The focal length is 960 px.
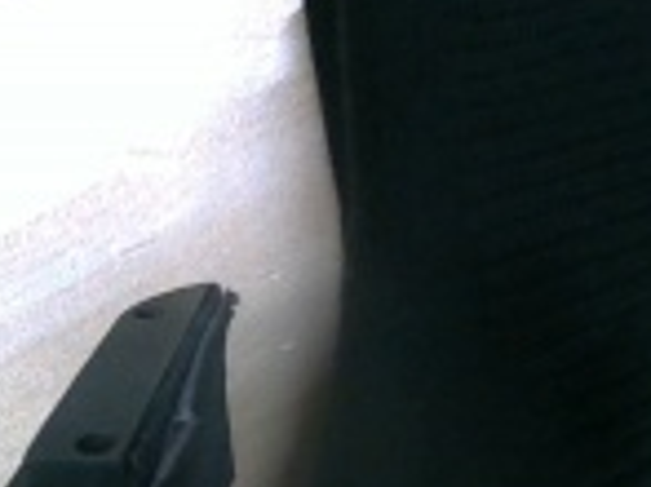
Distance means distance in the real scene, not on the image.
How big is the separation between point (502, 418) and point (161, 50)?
68mm

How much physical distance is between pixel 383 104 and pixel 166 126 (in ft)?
0.117

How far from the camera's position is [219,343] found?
9.4 cm

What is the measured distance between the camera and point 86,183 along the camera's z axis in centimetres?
13.0

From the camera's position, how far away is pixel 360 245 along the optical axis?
11.2 cm

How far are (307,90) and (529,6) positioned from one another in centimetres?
3.4

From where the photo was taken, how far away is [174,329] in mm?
90

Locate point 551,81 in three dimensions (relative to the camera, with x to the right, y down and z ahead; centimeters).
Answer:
(2.7, -1.9, 11.7)

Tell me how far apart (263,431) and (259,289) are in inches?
0.77

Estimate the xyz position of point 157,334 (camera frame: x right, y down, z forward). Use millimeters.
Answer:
(-16, 9, 90)

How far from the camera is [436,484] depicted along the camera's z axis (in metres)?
0.105

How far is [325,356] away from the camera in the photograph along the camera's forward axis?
0.446ft

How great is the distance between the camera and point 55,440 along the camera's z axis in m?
0.073

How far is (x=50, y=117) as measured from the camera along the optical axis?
12.9cm

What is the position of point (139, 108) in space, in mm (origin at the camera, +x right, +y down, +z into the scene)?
(-25, -18, 132)

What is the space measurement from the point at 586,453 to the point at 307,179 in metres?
0.054

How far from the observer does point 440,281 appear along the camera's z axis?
110 mm
